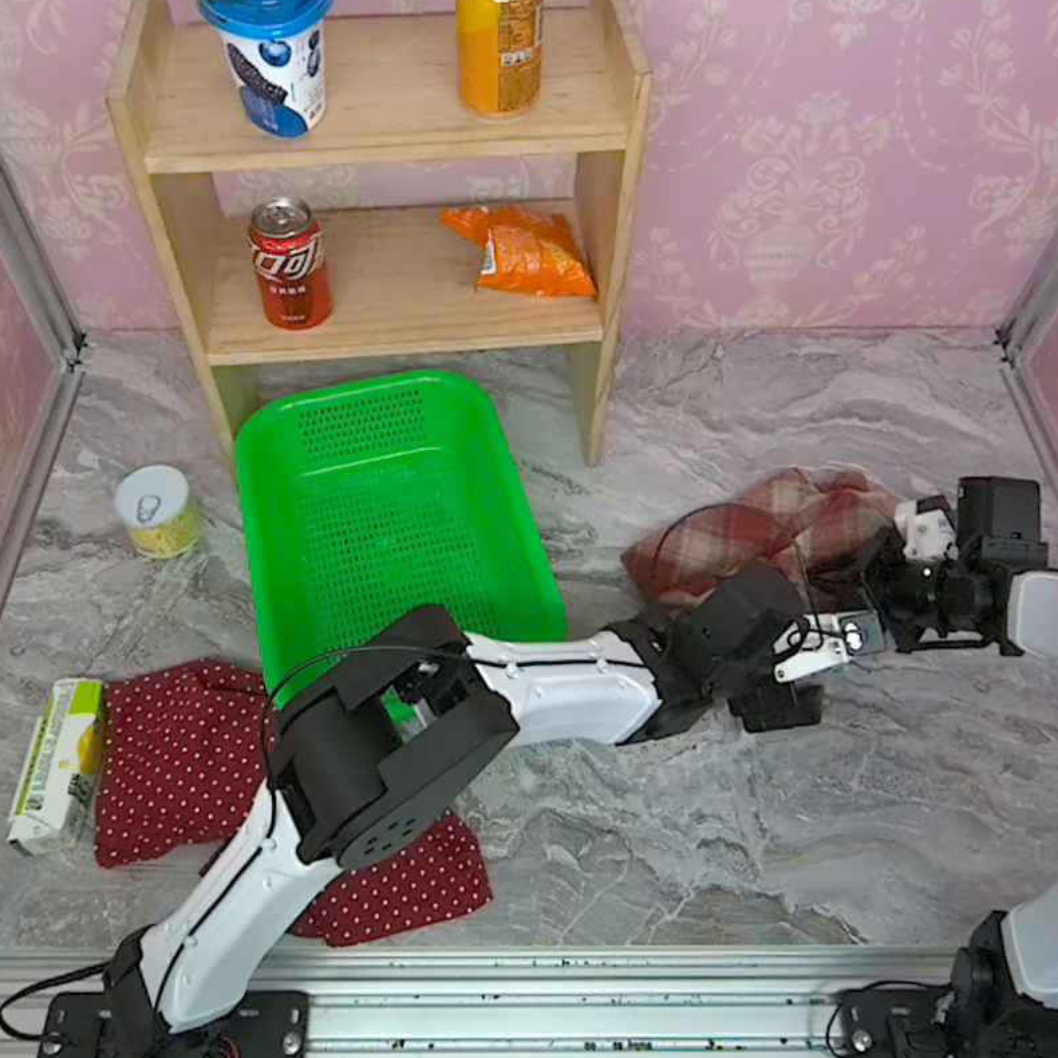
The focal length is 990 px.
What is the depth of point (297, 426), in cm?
105.5
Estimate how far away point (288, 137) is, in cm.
76.2
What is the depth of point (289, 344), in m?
0.938
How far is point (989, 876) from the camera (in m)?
0.833
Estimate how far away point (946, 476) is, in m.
1.100
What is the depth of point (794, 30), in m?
0.950
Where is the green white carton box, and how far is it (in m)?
(56, 782), 0.840 m
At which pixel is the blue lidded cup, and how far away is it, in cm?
(268, 7), 69.0 cm
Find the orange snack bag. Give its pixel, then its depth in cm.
(525, 251), 91.9 cm
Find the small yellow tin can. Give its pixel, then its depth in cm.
(158, 510), 100.3 cm
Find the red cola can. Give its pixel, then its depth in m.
(287, 240), 0.862 m
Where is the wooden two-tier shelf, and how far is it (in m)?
(331, 189), 1.098 m
